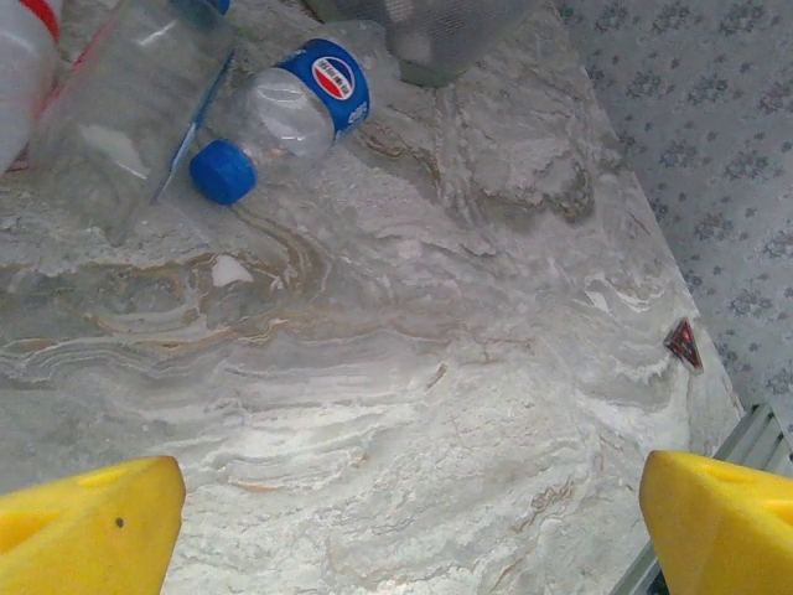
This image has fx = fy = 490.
1. If you slide a sheet of paper up over the printed photo from its bottom edge, which of the blue label at (324, 65) or the blue cap at (221, 170) gets hidden first?
the blue cap
2. Which is nearer to bumping into the top border of the picture: the blue cap at (221, 170) or the blue label at (324, 65)?
the blue label
3. To remove the blue cap at (221, 170) from the shot by discarding one half, left or right, which half goes?
left
